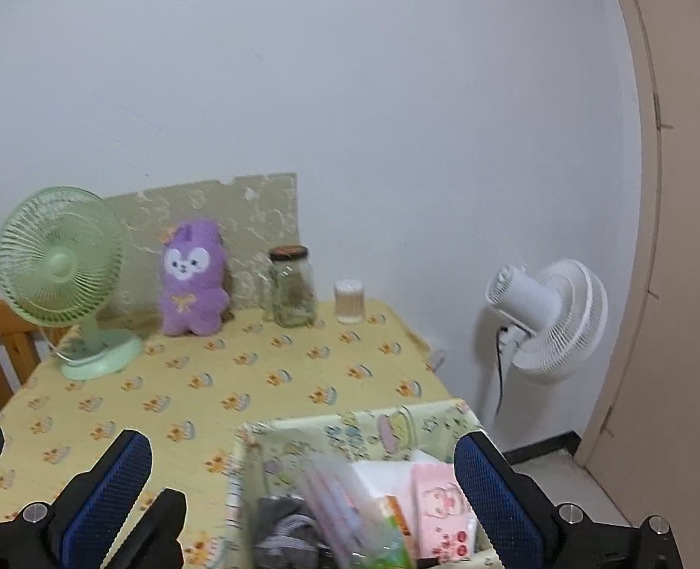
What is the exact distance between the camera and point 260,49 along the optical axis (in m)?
0.606

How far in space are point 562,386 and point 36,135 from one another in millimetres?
1624

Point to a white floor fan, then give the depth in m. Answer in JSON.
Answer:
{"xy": [549, 319], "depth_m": 0.692}

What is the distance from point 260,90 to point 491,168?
1.726ft

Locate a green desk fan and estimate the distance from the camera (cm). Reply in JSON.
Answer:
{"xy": [65, 277], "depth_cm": 40.0}

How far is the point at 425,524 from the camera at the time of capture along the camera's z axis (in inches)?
8.27

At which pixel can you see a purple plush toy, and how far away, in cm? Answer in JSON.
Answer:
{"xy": [189, 289], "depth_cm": 61.4}

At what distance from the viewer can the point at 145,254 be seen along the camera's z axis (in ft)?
2.213

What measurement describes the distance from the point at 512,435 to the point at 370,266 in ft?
2.600

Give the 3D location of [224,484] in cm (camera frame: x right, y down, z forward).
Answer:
(-12.2, 19.9, 31.2)

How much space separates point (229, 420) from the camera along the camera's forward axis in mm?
411

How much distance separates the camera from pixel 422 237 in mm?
796

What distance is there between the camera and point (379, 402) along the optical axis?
0.450 metres

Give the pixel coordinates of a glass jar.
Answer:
(291,288)

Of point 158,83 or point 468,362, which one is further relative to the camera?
point 468,362

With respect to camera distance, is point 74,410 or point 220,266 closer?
point 74,410

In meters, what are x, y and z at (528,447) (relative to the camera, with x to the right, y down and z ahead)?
(0.676, 0.567, 1.142)

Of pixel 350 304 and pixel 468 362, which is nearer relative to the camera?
pixel 350 304

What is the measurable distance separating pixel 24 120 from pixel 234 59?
486 millimetres

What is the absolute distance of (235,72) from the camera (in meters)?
0.610

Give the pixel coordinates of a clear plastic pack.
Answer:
[347, 510]

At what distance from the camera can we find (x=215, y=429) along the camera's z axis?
39.2 centimetres

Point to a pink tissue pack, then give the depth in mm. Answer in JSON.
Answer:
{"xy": [441, 522], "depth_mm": 211}
